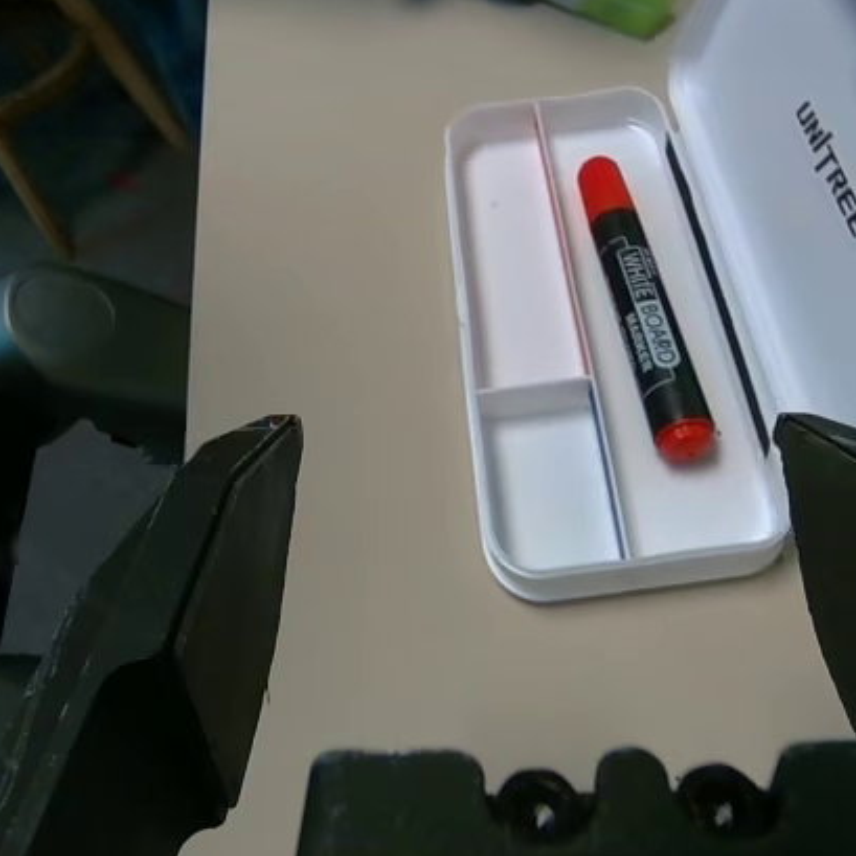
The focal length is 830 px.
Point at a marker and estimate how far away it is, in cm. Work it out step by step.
Pixel: (666, 377)
Edge pixels: (618, 319), (666, 302)
Size in the image = √((666 − 618)² + (319 − 302)²) = 51 px
Actual size ≈ 1.6 cm
Distance from the camera = focal length × actual size / size in the image = 830 × 1.6 / 51 = 26.0 cm
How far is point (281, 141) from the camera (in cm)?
34.5
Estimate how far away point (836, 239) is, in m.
0.231
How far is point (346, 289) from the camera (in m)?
0.296
